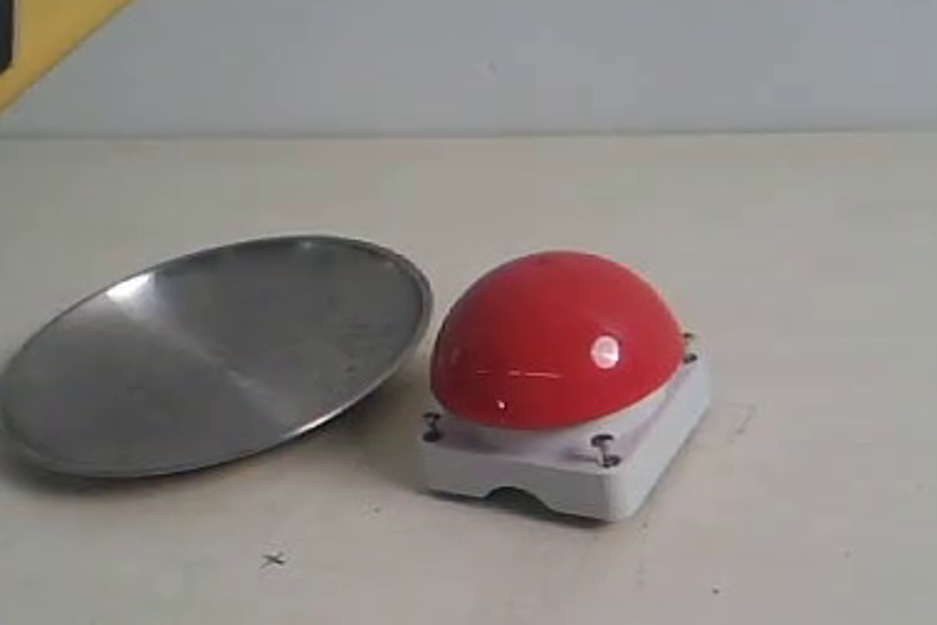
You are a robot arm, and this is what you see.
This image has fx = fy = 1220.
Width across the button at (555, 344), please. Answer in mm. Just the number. 103
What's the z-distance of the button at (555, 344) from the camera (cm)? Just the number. 41.5
